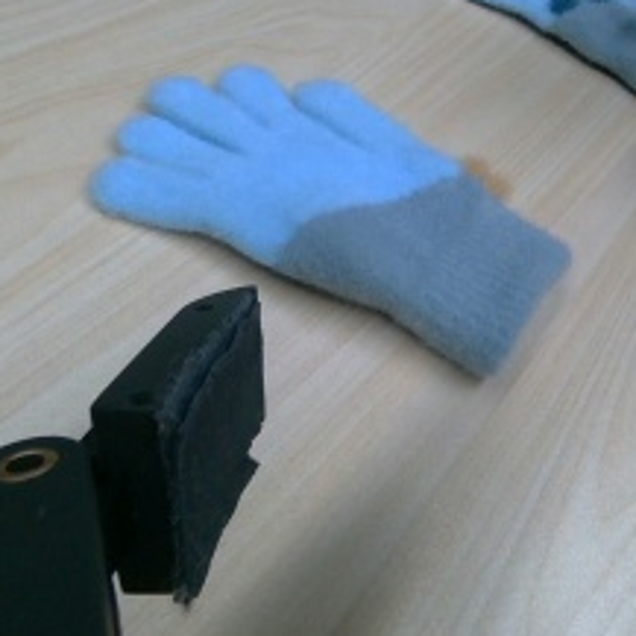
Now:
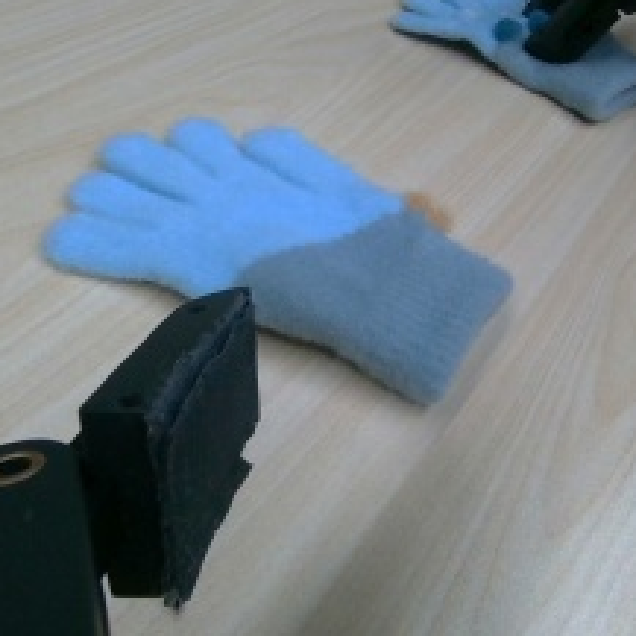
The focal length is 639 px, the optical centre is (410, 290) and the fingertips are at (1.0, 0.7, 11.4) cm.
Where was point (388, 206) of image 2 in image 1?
[446, 170]
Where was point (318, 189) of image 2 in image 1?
[373, 147]
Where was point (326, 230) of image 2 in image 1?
[383, 190]
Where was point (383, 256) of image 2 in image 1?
[441, 222]
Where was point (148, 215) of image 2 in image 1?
[198, 164]
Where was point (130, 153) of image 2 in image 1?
[179, 98]
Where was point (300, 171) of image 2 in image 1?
[355, 128]
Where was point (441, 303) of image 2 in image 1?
[502, 274]
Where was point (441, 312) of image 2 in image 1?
[502, 283]
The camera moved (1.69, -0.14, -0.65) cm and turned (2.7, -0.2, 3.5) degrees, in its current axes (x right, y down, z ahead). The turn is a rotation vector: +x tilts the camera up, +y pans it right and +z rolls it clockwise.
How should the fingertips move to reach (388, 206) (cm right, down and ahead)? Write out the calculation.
In image 1: (446, 170)
Lens distortion: small
Without the rotation = (446, 170) rotated by (-2.7, 0.2, -3.5) degrees = (442, 199)
Parallax in x = 442 − 388 = 54 px
Pixels from centre = 442 − 410 = 32 px
Depth = (focal length × move right − pixels from centre × move ahead) / parallax = (639 × 1.69 − 32 × (-0.65)) / 54 = (1079.91 − (-20.8)) / 54 = 1100.71 / 54 = 20.4 cm
Right of the camera = (x − centre x) × depth / focal length = (388 − 410) × 20.4 / 639 = -0.7 cm
Down from the camera = (y − centre y) × depth / focal length = (206 − 290) × 20.4 / 639 = -2.7 cm
Offset = (right, down, depth) − fingertips = (-0.7, -2.7, 20.4) − (1.0, 0.7, 11.4) = (-1.7, -3.4, 9.0) cm
Is that point where the fingertips would close? no
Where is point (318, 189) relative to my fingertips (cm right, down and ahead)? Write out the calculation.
In image 1: (373, 147)
Lens distortion: small
Without the rotation = (373, 147) rotated by (-2.7, 0.2, -3.5) degrees = (368, 181)
Parallax in x = 368 − 318 = 50 px
Pixels from centre = 368 − 410 = -42 px
Depth = (focal length × move right − pixels from centre × move ahead) / parallax = (639 × 1.69 − (-42) × (-0.65)) / 50 = (1079.91 − 27.3) / 50 = 1052.61 / 50 = 21.1 cm
Right of the camera = (x − centre x) × depth / focal length = (318 − 410) × 21.1 / 639 = -3.0 cm
Down from the camera = (y − centre y) × depth / focal length = (189 − 290) × 21.1 / 639 = -3.3 cm
Offset = (right, down, depth) − fingertips = (-3.0, -3.3, 21.1) − (1.0, 0.7, 11.4) = (-4.0, -4.0, 9.7) cm
Is that point where the fingertips would close? no
